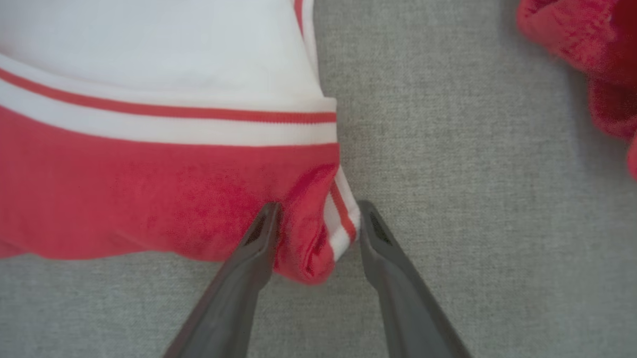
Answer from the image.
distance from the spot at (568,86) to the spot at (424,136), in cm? about 6.1 cm
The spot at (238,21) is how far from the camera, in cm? about 10.0 cm
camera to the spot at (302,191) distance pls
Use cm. about 9.4 cm
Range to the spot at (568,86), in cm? about 9.8 cm
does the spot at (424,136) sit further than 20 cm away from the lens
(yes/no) no
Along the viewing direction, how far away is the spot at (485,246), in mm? about 94 mm
